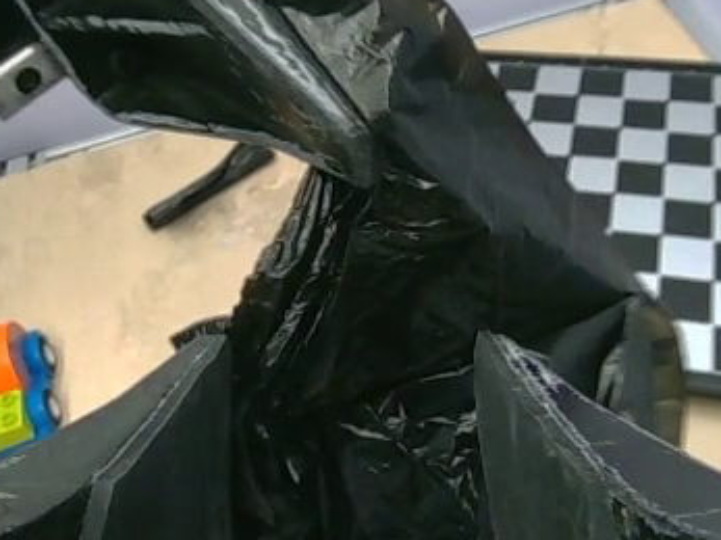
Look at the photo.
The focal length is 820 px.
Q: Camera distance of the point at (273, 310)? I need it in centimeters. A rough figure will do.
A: 15 cm or so.
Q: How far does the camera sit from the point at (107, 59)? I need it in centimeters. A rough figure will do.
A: The camera is 17 cm from the point at (107, 59).
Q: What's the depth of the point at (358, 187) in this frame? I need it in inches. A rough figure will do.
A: Roughly 5 in.
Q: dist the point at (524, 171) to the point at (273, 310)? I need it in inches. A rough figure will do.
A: roughly 2 in
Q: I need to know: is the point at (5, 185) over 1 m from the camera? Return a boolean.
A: False
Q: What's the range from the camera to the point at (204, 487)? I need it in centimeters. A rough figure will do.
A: About 12 cm.
